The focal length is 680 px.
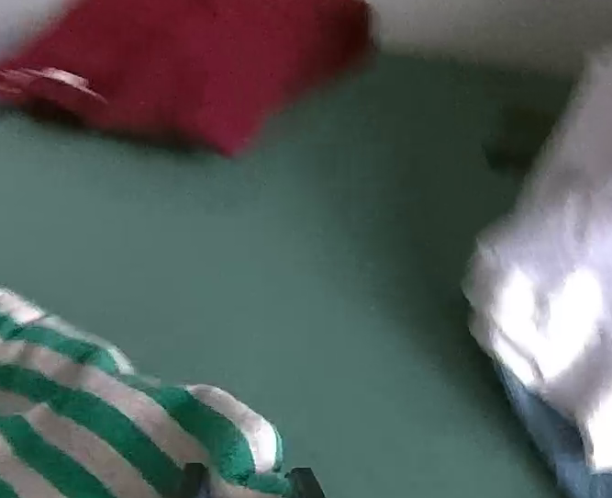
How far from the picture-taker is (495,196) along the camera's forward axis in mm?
365

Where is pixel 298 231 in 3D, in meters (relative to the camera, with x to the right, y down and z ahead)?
(-0.004, -0.010, 0.366)

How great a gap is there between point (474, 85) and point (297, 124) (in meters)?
0.132

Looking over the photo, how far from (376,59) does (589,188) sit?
29.6 cm

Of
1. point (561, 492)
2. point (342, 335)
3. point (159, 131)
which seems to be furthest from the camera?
point (159, 131)

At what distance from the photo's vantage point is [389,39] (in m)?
0.539

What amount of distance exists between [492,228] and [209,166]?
0.608 feet

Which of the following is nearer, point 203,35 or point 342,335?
point 342,335

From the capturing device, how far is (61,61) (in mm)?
498

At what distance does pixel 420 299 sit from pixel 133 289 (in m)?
0.148

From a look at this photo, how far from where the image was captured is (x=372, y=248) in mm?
346

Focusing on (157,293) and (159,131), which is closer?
(157,293)

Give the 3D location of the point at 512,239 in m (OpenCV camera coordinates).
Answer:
(0.088, -0.005, 0.281)

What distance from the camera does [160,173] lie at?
0.437 metres

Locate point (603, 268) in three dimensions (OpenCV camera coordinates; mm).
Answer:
(117, 5, 252)

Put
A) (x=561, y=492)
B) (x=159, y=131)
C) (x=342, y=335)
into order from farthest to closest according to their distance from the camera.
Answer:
1. (x=159, y=131)
2. (x=342, y=335)
3. (x=561, y=492)

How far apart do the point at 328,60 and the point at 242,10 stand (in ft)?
0.235

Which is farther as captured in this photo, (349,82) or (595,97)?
(349,82)

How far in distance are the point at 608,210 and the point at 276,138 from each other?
0.246 metres

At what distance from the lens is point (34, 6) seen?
0.763 m

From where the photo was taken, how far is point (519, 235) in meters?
0.279

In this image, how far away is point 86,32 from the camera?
20.24 inches

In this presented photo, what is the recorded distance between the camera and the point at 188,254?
36.5 cm
